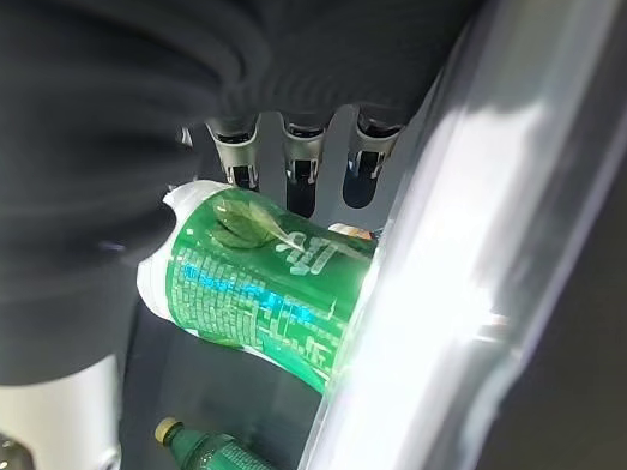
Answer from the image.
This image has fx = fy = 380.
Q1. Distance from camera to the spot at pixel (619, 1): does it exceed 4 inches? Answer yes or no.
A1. no

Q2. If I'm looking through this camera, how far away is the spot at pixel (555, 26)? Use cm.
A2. About 7.3 centimetres.

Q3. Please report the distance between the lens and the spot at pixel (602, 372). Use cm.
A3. It's 9.8 centimetres away.

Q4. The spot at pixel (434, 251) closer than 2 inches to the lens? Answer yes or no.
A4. no

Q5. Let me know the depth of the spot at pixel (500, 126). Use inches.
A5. It's 3.1 inches away.

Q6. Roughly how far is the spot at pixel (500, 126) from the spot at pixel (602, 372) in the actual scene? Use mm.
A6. Looks like 68 millimetres.

